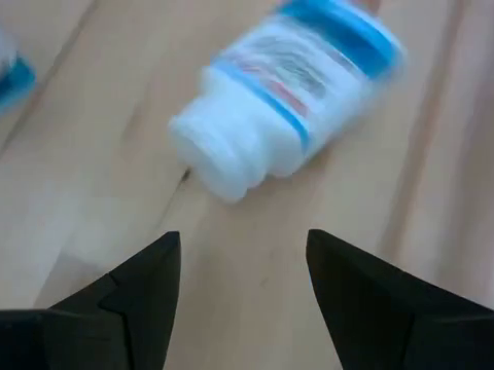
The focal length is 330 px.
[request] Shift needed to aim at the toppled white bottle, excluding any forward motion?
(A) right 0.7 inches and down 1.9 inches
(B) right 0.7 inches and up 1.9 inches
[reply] (B) right 0.7 inches and up 1.9 inches
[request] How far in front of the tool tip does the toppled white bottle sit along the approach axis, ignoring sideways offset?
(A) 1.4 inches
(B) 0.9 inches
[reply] (B) 0.9 inches
